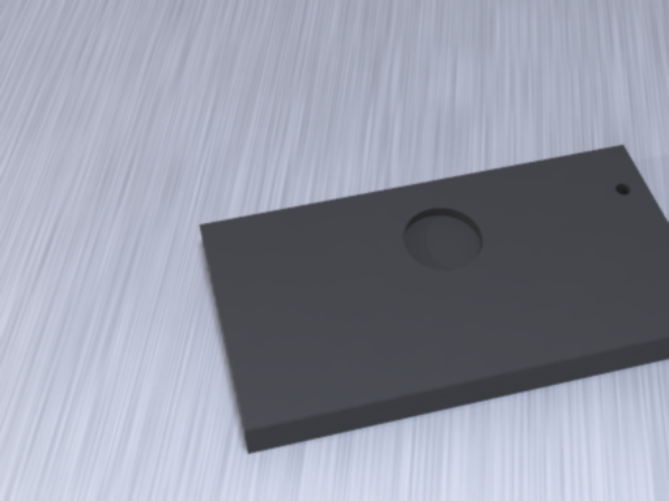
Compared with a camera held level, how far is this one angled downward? About 53 deg.
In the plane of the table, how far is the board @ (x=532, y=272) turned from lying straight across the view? About 14 deg.
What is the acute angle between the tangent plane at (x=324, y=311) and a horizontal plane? About 0 deg.
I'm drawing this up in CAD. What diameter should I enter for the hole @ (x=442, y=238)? About 3 centimeters.
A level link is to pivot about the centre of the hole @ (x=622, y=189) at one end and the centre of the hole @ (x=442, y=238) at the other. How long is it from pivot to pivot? About 7 centimeters.
